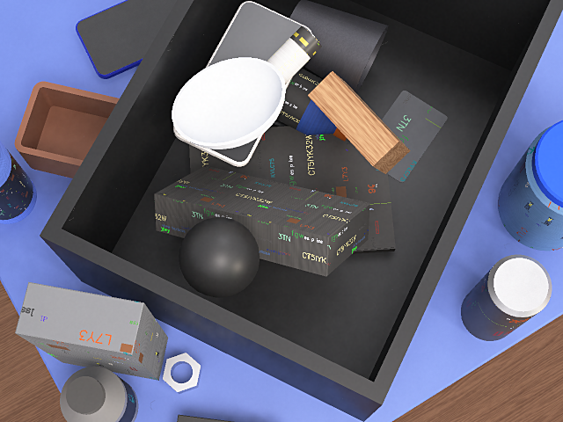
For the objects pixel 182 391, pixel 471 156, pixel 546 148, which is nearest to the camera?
pixel 546 148

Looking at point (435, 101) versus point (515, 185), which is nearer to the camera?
point (515, 185)

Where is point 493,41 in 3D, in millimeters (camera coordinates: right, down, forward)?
(210, -168, 957)

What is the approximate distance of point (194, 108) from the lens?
857 mm

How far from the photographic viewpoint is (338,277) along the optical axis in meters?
0.931

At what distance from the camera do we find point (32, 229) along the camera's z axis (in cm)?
94.8

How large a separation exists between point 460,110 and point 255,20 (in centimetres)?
23.5

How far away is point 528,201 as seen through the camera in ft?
2.808

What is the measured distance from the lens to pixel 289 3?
1.015m

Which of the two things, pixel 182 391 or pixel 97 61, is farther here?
pixel 97 61

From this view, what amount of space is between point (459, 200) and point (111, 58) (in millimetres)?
410

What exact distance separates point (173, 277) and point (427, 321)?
0.810ft

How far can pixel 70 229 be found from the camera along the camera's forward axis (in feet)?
2.606

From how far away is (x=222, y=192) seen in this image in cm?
86.4

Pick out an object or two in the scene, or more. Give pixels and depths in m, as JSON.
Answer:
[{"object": "battery", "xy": [295, 53], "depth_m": 0.851}, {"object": "box", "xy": [93, 331], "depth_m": 0.746}]

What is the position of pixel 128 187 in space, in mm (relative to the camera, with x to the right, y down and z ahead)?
(-141, -22, 895)

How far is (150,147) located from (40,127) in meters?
0.136

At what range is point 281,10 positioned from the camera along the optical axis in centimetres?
101.2
